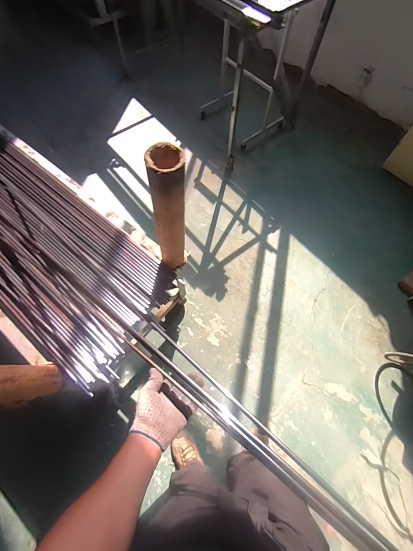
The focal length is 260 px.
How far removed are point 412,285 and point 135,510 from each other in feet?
5.763

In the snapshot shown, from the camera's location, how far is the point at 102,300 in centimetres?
97.3

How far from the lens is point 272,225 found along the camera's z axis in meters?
1.777

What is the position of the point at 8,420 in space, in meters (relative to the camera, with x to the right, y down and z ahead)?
(-0.967, 0.706, 1.266)

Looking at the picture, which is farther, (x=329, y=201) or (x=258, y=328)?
(x=329, y=201)

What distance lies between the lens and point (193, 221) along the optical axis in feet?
5.678

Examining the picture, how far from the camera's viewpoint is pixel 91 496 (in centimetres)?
38.6

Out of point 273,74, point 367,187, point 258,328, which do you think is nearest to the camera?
point 258,328

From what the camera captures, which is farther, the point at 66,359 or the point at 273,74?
the point at 273,74

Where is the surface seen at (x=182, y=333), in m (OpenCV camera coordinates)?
(-0.134, 0.322, 1.440)

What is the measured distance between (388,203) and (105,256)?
6.593ft

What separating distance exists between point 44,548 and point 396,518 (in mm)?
1460

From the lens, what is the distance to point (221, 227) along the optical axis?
175.0 cm

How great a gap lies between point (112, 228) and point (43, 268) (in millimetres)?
301

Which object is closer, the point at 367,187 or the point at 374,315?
the point at 374,315

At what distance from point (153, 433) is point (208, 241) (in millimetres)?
1332

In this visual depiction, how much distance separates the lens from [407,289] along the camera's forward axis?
5.045ft

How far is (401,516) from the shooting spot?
110.9cm

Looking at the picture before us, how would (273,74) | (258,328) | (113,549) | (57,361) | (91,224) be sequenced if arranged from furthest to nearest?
1. (273,74)
2. (258,328)
3. (91,224)
4. (57,361)
5. (113,549)

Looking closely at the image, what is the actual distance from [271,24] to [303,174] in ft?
3.479

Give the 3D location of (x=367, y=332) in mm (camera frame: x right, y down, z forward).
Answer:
(912, 322, 1472)

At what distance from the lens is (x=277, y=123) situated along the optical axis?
87.47 inches

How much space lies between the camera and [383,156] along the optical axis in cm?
214.5
